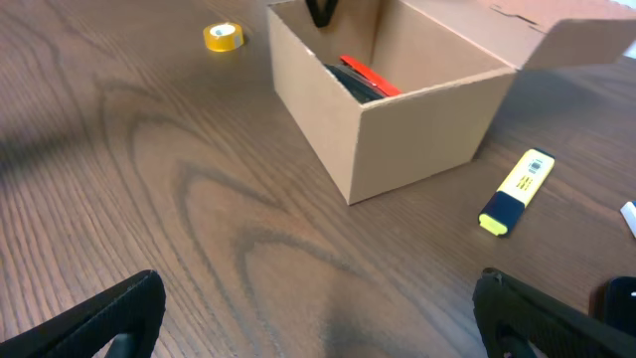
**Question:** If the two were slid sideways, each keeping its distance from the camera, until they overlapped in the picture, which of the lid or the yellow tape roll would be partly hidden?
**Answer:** the yellow tape roll

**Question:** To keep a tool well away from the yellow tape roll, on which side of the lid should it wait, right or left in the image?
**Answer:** right

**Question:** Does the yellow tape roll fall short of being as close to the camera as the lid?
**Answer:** yes

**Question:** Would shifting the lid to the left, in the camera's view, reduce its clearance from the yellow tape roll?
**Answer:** yes

